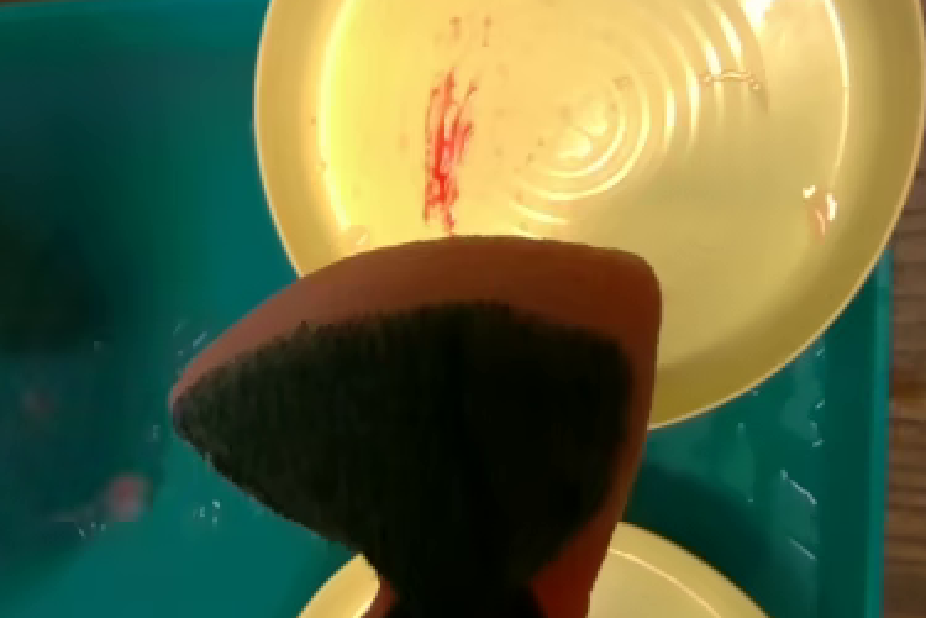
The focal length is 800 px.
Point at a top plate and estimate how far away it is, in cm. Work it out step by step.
Position in the image: (598, 65)
Opposite edges: (260, 156), (914, 156)
Apparent size = 914 - 260 = 654 px
True size ≈ 18.4 cm
Distance from the camera = focal length × true size / apparent size = 800 × 18.4 / 654 = 22.5 cm
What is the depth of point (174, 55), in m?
0.28
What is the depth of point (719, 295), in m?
0.24
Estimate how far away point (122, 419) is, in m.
0.30
